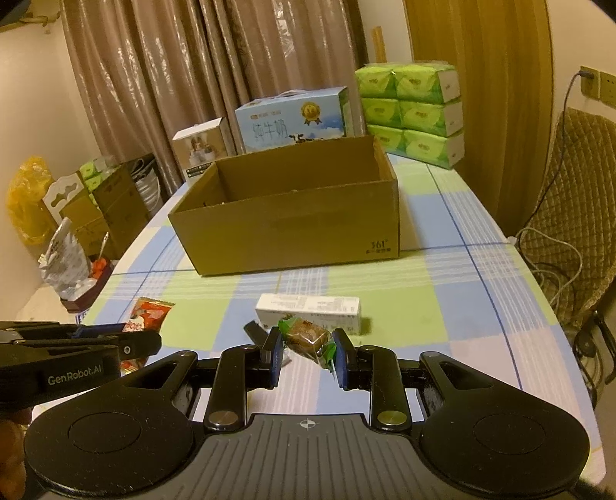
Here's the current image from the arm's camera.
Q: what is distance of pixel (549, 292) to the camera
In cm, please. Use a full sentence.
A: The camera is separated from pixel (549, 292) by 62.2 centimetres.
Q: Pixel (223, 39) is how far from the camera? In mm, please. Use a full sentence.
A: From the viewpoint of this photo, pixel (223, 39) is 1124 millimetres away.
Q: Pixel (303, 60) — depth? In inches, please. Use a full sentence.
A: In camera coordinates, pixel (303, 60) has a depth of 47.6 inches.
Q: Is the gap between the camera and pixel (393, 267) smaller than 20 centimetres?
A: no
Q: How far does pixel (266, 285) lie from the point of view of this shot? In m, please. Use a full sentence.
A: Measured from the camera, pixel (266, 285) is 0.432 metres away.
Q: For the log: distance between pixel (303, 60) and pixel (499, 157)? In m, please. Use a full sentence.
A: The Euclidean distance from pixel (303, 60) to pixel (499, 157) measures 1.067 metres.
